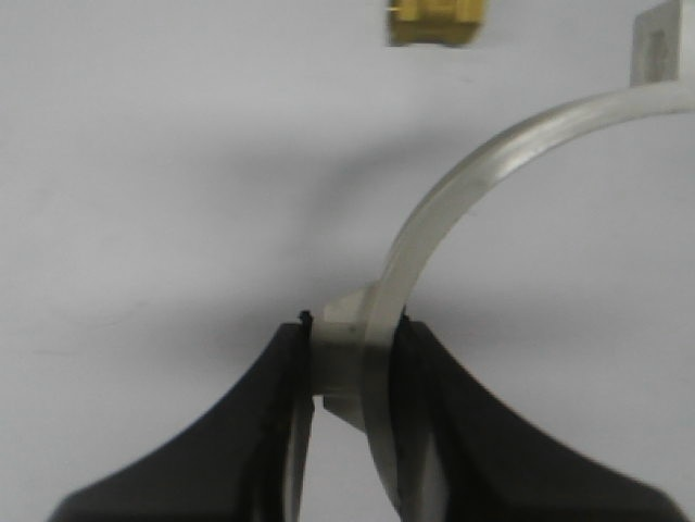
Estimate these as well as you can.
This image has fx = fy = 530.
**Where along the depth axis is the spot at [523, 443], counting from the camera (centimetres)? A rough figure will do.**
~7 centimetres.

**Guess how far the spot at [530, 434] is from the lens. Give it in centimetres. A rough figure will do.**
~8 centimetres.

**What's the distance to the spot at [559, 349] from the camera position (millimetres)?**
~245 millimetres.

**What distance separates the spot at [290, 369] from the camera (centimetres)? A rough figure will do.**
~10 centimetres.

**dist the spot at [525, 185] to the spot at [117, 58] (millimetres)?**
~179 millimetres.

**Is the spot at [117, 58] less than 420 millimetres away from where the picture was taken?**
Yes.

